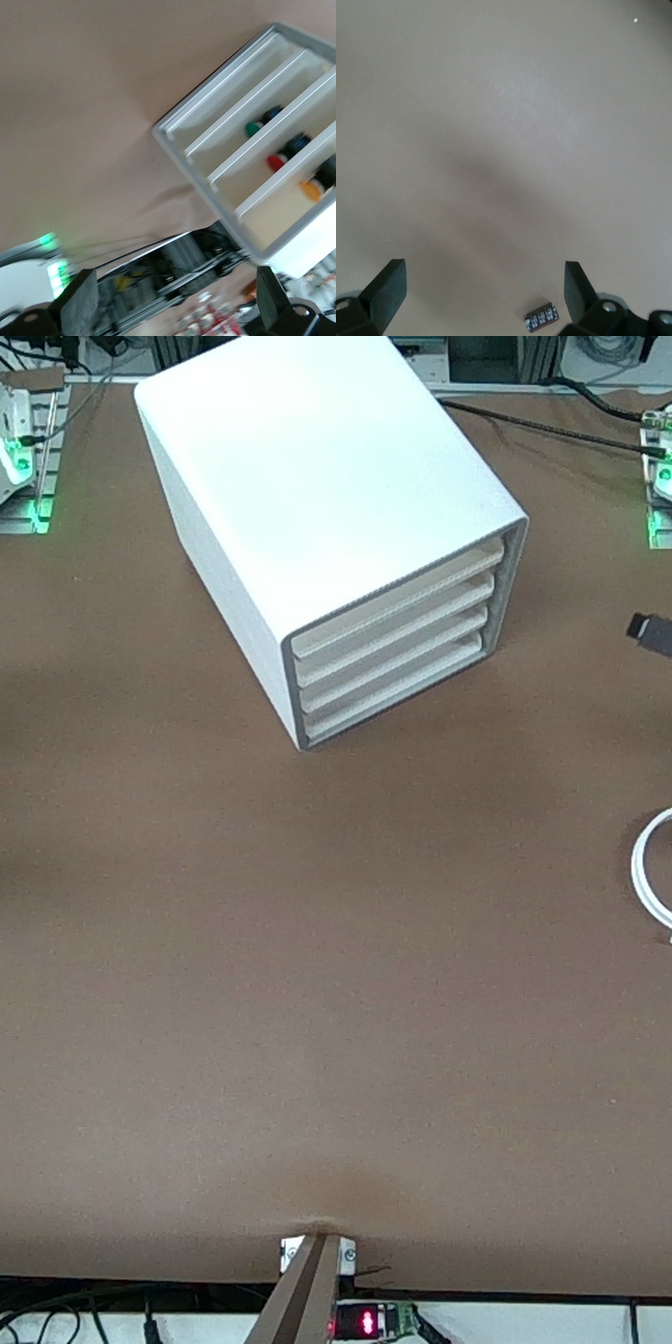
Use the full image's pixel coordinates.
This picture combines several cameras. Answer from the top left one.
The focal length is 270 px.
How much space is there between your fingertips and the orange-capped button at pixel (312, 188)? (Unit: centimeters) A rough figure will do. ~30 centimetres
Find the gripper-frame vertical offset from the pointing axis to the drawer fronts at pixel (284, 133). (Unit: centimeters) A rough figure will do. 10 centimetres up
Along the approach axis only, how far from the fingertips to the drawer fronts at pixel (284, 133)? (Unit: centimeters) A rough figure will do. ~26 centimetres
Where is the drawer fronts at pixel (284, 133) left-right relative to the gripper fingers, and how far? (Unit: centimeters) A rough figure will do. 15 centimetres to the right
